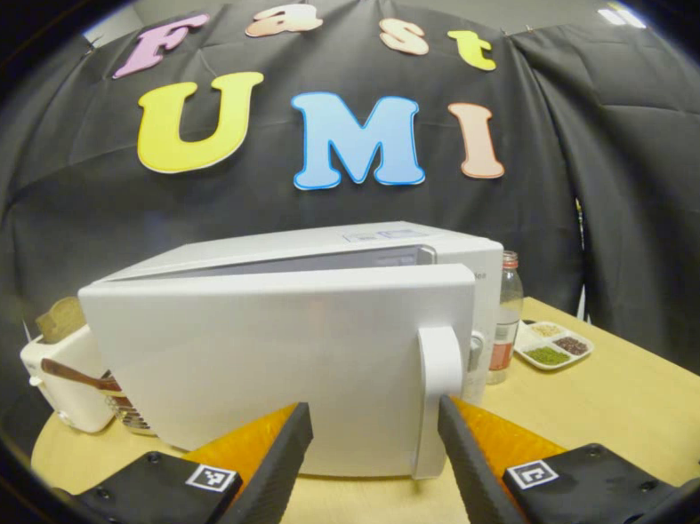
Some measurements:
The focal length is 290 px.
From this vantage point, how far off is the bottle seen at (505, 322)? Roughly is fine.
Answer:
About 14 in.
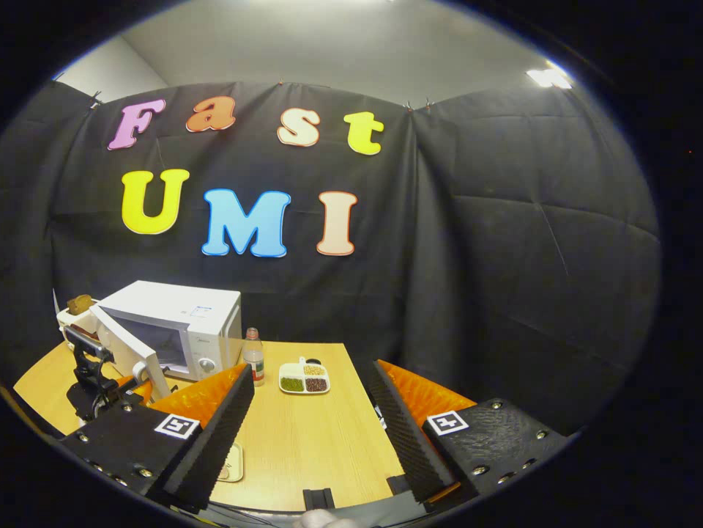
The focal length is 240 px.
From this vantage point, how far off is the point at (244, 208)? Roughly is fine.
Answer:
About 33 in.
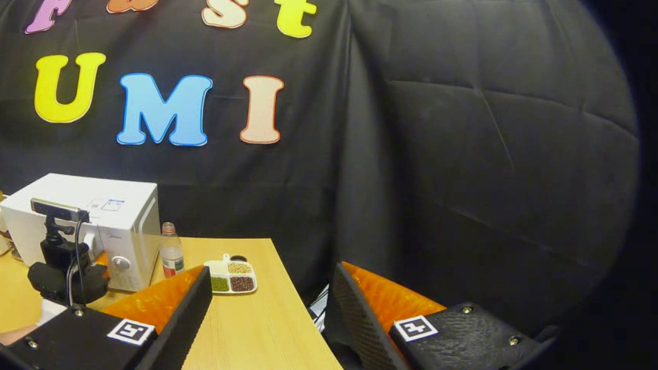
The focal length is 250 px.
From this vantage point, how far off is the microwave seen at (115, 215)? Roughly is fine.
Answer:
About 15 in.
